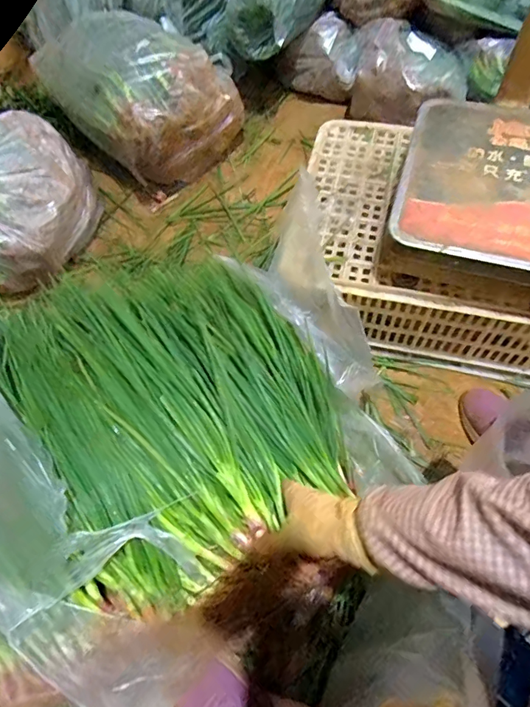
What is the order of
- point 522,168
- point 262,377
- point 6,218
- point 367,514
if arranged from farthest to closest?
point 6,218 → point 522,168 → point 262,377 → point 367,514

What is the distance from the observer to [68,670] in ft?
1.459

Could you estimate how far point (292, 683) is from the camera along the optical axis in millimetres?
596

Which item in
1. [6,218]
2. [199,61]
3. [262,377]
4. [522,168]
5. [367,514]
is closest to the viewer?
[367,514]

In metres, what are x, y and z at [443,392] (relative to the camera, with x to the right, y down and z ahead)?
(0.313, 0.068, 0.796)

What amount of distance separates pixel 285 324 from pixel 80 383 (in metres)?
0.295

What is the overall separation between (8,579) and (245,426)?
281mm

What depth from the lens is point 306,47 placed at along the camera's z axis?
110.6 cm

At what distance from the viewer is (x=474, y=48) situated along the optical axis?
1.005 m

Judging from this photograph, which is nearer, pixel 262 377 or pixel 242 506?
pixel 242 506

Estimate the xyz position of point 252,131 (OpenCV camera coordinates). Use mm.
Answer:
(-32, -549, 1120)

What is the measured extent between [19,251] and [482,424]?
34.40 inches

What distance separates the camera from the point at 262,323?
2.160 ft

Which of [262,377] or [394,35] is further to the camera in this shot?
[394,35]

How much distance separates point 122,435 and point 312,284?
0.376 meters

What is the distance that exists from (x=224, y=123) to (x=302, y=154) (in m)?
0.199

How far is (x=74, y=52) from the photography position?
933 millimetres

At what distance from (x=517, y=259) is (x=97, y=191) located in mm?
871

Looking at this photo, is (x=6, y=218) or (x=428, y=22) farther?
(x=428, y=22)

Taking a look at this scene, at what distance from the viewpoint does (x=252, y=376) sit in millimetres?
595

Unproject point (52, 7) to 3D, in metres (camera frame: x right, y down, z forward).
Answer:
(-0.518, -0.843, 1.103)

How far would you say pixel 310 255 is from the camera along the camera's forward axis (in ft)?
2.357

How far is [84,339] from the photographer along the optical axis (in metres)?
0.534
